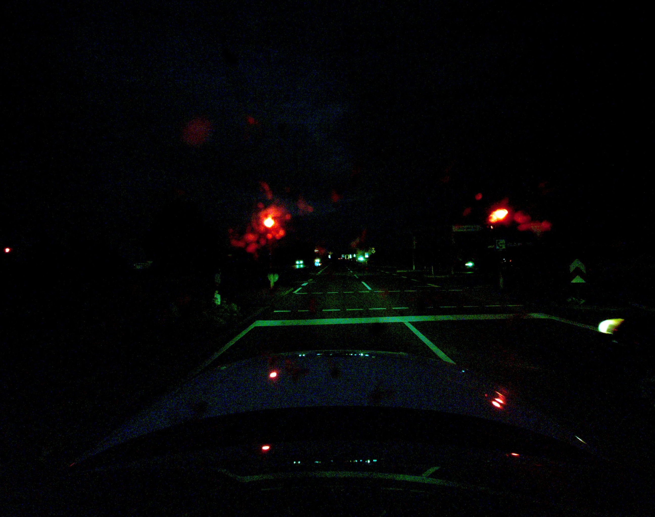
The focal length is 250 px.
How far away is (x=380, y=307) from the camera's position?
7400 mm

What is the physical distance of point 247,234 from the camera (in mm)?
36831

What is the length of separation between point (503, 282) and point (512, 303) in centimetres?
702

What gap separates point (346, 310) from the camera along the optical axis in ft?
23.6

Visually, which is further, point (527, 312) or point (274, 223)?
point (274, 223)

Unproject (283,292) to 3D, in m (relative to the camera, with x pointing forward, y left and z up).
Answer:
(10.85, 2.13, -1.55)

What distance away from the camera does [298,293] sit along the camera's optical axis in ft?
35.1

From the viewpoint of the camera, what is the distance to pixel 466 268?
23837 mm

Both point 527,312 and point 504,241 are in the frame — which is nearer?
point 527,312

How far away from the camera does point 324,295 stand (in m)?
10.2

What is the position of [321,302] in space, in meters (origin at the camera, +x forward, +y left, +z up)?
(8.57, 0.39, -1.56)

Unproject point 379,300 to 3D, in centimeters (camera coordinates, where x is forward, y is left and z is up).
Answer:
(873, -168, -151)

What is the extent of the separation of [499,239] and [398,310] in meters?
7.51

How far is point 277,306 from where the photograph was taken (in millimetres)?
8045

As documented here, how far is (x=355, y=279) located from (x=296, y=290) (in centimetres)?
616

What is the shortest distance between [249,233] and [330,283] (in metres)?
25.7

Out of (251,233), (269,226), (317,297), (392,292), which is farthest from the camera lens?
(251,233)

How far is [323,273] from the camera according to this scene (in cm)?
2540

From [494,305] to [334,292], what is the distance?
6.00 meters

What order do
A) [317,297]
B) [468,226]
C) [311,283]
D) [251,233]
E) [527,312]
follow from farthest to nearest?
[251,233]
[468,226]
[311,283]
[317,297]
[527,312]

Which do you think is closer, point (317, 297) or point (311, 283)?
point (317, 297)

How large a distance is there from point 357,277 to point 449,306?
1278 cm

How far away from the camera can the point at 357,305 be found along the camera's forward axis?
781cm
